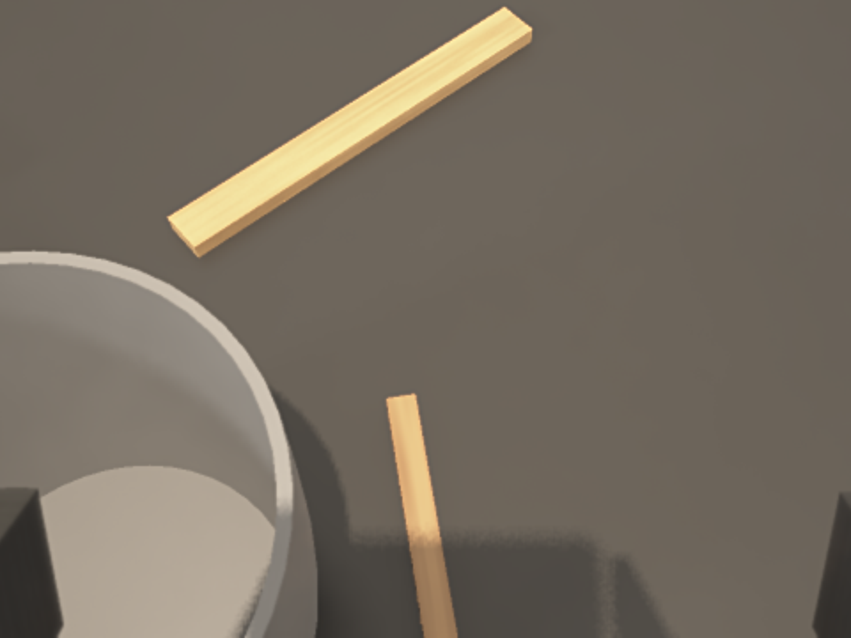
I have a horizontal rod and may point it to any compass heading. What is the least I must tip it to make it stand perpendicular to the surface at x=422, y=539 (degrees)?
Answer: 90 degrees
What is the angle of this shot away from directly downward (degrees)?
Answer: 30 degrees
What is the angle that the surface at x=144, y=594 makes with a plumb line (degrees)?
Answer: 90 degrees
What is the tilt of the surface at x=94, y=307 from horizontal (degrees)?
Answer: 89 degrees
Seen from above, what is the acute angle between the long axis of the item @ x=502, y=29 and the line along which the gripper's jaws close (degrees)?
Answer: 42 degrees
